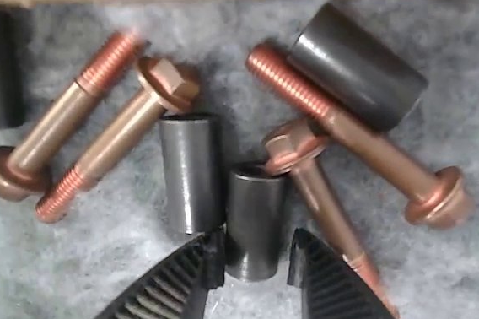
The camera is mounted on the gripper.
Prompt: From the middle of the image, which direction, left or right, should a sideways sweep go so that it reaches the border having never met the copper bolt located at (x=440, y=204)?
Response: Left.

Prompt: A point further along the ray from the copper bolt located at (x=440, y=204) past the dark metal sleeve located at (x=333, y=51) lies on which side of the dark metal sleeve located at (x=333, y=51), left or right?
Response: Left.

